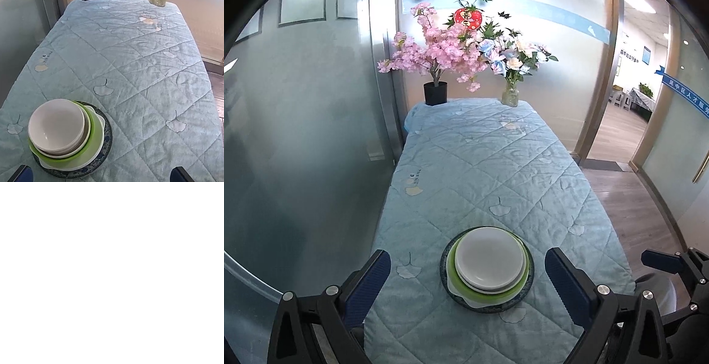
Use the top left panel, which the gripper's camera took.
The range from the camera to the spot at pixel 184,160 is 29.7 centimetres.
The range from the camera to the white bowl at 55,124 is 26.0 centimetres.
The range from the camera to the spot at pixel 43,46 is 55.9 centimetres.
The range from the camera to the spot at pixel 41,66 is 48.7 centimetres.
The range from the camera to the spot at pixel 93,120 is 29.5 centimetres.
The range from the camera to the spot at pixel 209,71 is 120.2 centimetres.
